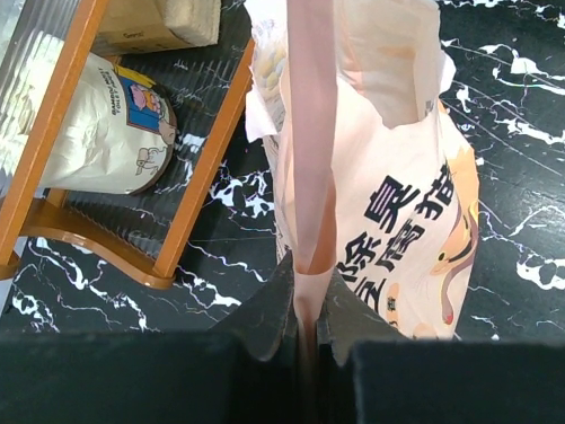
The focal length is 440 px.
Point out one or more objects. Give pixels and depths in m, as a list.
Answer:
- shelf [205, 166]: 0.417 m

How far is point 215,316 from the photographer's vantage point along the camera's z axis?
1.413 ft

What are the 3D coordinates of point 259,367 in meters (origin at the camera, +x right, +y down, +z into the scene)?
(-0.002, 0.015, 0.043)

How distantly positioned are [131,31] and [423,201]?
338 mm

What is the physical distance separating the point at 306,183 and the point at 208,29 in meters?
0.359

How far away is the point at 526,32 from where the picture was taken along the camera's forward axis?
327mm

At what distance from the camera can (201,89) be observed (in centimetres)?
45.3

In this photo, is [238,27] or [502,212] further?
[238,27]

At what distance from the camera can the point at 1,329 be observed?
1.833 feet

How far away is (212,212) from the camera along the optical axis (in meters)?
0.439

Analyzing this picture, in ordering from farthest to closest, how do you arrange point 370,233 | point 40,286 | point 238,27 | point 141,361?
point 40,286 > point 238,27 > point 370,233 > point 141,361

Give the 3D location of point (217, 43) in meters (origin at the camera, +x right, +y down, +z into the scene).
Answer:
(-0.066, -0.171, 0.447)

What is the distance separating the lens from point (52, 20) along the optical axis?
1.113ft

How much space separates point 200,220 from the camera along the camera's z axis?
444mm

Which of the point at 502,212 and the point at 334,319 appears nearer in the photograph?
the point at 334,319

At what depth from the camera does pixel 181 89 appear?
1.519ft

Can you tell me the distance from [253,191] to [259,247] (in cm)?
5.4

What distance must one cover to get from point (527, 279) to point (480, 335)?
0.056m
